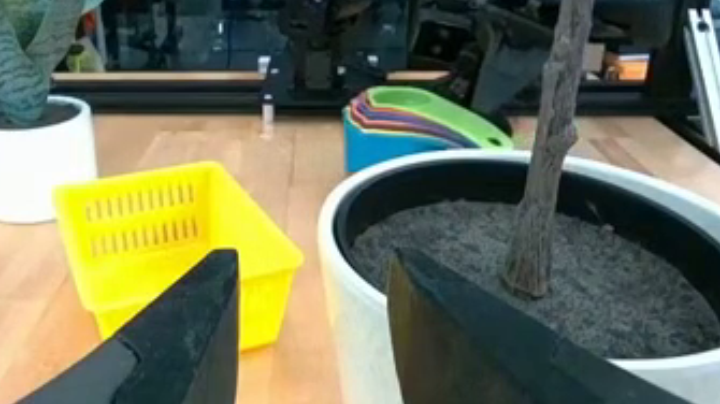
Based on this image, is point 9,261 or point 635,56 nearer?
point 9,261

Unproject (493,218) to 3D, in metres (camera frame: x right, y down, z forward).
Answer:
(0.049, 0.006, 0.277)

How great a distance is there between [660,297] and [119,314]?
0.231m

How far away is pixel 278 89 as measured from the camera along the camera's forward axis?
29.55 inches

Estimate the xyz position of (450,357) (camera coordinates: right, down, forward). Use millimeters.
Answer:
(10, 18, 84)

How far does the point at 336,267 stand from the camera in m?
0.200

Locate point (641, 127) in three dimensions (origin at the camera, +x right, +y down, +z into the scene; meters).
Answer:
(0.278, -0.076, 0.748)

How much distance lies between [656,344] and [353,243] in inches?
3.76

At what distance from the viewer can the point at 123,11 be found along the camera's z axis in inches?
125.55

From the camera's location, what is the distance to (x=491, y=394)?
0.074 meters

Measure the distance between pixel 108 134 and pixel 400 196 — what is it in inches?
19.59

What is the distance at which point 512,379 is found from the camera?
71mm

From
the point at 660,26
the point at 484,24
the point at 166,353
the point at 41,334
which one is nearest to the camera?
the point at 166,353

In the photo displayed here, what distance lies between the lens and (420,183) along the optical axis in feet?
0.923

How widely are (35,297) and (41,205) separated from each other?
4.27 inches

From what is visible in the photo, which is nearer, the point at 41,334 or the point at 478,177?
the point at 478,177

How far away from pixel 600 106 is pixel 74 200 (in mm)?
566

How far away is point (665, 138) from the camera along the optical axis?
2.349 feet

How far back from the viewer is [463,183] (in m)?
0.286

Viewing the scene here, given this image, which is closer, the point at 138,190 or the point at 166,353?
the point at 166,353

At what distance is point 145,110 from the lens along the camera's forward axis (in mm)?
754

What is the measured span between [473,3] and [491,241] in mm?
350

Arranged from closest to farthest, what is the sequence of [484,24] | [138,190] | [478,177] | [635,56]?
1. [478,177]
2. [138,190]
3. [484,24]
4. [635,56]
